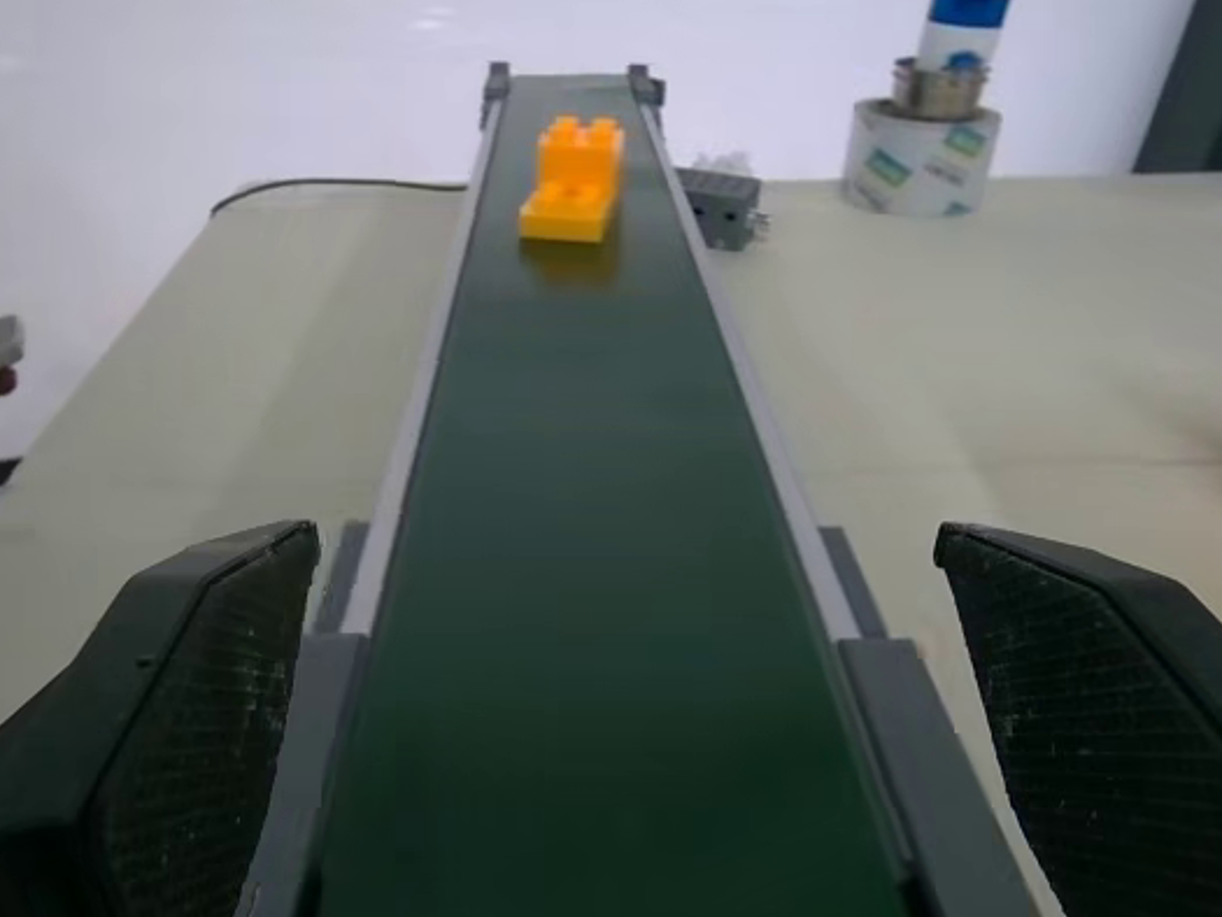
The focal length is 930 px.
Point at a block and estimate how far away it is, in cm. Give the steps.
Location: (573, 203)
Endpoints: (539, 176), (618, 183)
Apparent size = √((618 - 539)² + (183 - 176)²) = 79 px
Real size ≈ 2.8 cm
Distance = focal length · real size / apparent size = 930 · 2.8 / 79 = 33.0 cm
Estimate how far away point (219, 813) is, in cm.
7.5
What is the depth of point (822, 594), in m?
0.157
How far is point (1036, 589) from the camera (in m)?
0.085
